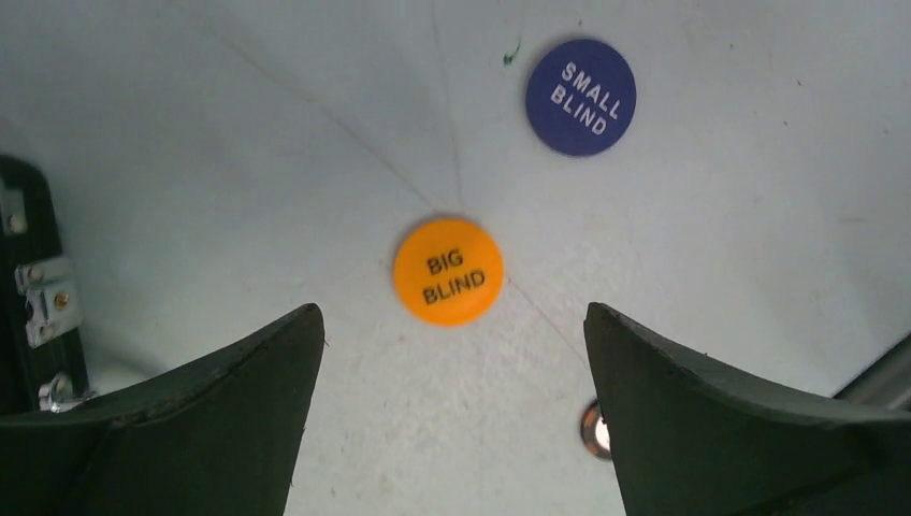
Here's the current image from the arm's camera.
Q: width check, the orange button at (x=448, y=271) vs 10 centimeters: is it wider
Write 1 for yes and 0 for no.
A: 0
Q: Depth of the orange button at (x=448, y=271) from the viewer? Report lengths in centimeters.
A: 20.5
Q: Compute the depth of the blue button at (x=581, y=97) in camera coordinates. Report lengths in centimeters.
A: 19.5
